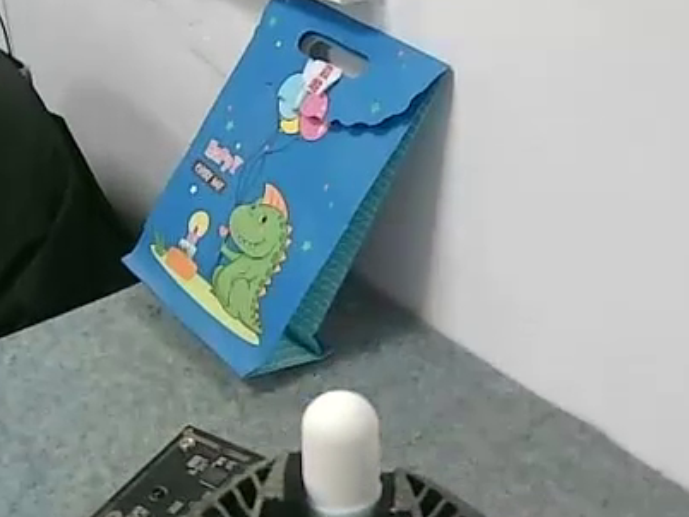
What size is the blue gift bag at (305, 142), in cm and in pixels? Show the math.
True size ≈ 27.5 cm
Opposite edges: (206, 343), (364, 26)
Size in the image = √((364 − 206)² + (343 − 26)²) = 354 px
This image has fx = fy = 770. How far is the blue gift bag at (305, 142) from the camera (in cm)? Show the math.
Depth = focal length × true size / size in the image = 770 × 27.5 / 354 = 59.8 cm
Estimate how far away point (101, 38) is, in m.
0.913
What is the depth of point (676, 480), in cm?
53.5
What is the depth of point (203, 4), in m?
0.742
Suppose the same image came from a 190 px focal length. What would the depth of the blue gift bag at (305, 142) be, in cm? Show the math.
Depth = focal length × true size / size in the image = 190 × 27.5 / 354 = 14.8 cm
